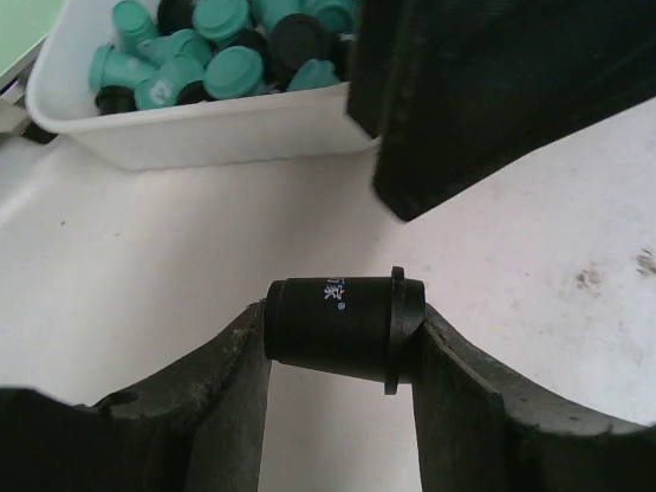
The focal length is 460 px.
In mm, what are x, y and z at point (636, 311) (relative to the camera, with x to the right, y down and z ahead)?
(131, 28, 197)

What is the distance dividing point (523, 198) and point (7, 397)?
0.235m

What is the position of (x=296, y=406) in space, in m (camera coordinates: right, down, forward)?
(-0.015, 0.077, 0.220)

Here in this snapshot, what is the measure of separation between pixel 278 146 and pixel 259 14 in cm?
10.5

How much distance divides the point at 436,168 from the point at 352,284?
4.8 centimetres

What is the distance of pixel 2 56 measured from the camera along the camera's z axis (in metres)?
0.320

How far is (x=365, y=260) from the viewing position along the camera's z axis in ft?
0.798

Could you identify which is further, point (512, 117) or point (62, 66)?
point (62, 66)

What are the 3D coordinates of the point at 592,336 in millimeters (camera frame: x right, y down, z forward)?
(113, 39, 198)

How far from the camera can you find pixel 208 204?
11.35 inches

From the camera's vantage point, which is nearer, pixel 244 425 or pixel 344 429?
pixel 244 425

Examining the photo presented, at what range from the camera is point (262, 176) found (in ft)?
0.935

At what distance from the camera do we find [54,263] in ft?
0.993

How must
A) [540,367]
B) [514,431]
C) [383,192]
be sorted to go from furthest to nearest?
[540,367] > [383,192] > [514,431]

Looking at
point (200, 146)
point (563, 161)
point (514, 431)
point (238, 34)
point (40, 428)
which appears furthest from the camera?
point (238, 34)

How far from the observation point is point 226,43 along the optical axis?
30.2 centimetres

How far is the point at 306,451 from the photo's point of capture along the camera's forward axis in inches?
8.26

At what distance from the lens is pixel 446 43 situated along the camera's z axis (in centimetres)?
8.5

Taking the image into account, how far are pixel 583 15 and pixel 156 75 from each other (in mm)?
270

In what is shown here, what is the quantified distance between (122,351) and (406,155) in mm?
225

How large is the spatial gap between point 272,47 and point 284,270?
129 mm

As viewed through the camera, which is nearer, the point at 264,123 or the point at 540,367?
the point at 540,367

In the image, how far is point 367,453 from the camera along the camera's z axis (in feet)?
0.663
